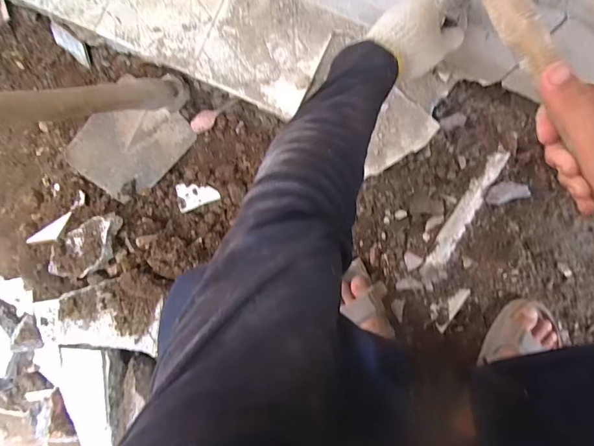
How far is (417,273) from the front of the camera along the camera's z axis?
70.3 centimetres

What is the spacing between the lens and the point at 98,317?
684 mm

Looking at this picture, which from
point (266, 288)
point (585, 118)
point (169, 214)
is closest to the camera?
point (266, 288)

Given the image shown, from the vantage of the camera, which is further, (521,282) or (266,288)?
(521,282)

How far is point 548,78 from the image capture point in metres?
0.28

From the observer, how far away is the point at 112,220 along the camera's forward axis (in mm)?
670

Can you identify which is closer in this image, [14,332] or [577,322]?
[577,322]

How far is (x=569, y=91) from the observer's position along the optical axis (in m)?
0.27

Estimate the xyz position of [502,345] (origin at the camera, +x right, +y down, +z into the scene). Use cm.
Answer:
(32.7, 19.5, 61.6)

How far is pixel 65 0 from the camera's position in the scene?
2.281 feet

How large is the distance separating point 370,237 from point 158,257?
1.264ft

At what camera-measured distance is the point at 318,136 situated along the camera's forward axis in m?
0.31

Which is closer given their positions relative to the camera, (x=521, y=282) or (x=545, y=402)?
(x=545, y=402)

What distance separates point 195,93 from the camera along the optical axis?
0.73m

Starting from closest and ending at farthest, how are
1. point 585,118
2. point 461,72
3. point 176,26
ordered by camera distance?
point 585,118
point 461,72
point 176,26

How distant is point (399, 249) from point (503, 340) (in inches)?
8.60

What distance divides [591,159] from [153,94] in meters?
0.59

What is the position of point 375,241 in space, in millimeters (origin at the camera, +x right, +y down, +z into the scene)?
(147, 35, 727)

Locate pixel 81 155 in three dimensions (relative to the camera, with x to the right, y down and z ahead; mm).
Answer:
(-412, -128, 740)

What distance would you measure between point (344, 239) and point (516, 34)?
0.679 feet

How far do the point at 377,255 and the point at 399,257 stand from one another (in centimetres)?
4.0

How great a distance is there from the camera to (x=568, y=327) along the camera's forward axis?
679 millimetres

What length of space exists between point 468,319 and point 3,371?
0.94 m
